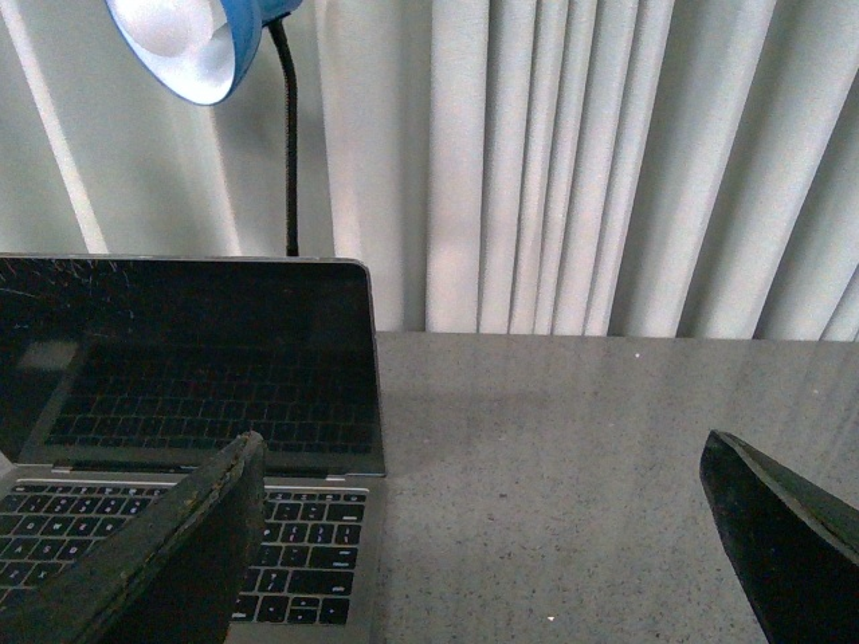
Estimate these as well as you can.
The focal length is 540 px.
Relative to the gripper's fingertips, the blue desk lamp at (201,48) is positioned 6.4 inches to the left, 2.1 inches up and 12.9 inches forward.
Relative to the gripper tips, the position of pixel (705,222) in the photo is higher.
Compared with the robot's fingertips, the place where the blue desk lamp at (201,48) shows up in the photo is higher.
